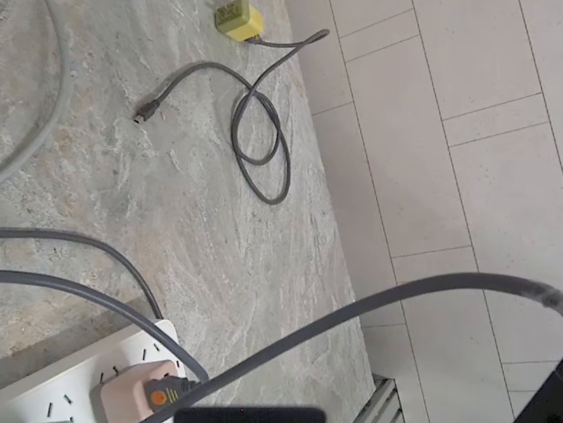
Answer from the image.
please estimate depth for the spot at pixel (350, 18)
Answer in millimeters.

Estimated at 793 mm.

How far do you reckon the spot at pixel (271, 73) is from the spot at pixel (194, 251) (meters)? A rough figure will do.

About 0.28 m apart.

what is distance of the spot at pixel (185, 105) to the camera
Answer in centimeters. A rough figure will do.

Its depth is about 52 cm.

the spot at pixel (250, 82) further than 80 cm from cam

No

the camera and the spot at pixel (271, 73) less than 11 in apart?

No

